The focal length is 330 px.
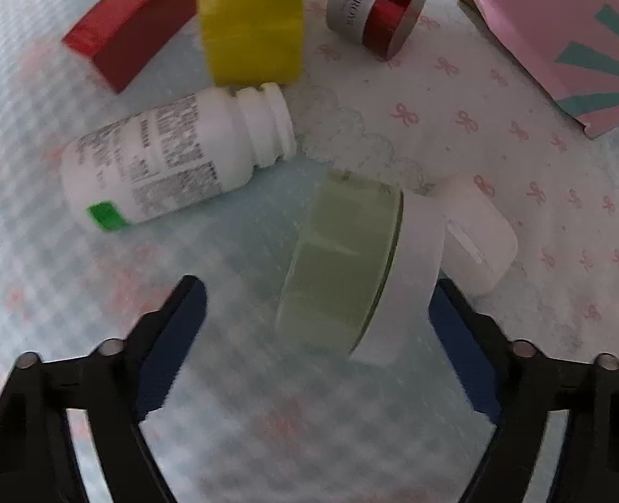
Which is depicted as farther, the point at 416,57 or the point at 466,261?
the point at 416,57

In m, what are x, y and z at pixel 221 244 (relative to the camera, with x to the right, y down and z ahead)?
(-0.042, -0.003, 0.156)

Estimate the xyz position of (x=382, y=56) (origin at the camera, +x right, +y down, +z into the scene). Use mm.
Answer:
(42, -110, 163)

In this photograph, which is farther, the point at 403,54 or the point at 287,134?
the point at 403,54

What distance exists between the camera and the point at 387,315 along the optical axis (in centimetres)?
9.4

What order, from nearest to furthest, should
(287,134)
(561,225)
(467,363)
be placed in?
(467,363), (287,134), (561,225)

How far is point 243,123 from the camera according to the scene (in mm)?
127

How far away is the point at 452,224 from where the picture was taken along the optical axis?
5.79 inches

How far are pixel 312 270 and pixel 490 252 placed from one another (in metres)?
0.10

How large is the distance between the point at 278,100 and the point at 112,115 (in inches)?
4.39

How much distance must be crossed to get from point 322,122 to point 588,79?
17.7 centimetres

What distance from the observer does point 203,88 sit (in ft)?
0.54

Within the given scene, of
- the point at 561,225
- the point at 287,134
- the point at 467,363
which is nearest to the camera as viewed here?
the point at 467,363

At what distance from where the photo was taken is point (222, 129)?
0.405 ft

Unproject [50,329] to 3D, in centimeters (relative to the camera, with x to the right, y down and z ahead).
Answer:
(-15.0, 5.3, 14.7)

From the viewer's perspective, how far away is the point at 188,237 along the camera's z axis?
0.16m

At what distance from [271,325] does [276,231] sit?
0.147ft

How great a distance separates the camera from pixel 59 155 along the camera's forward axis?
15.8cm

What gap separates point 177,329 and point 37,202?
0.15 metres

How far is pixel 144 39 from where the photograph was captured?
0.15 m

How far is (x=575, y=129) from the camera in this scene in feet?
0.54

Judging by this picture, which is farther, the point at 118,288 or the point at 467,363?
the point at 118,288

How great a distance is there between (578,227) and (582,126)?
78 millimetres
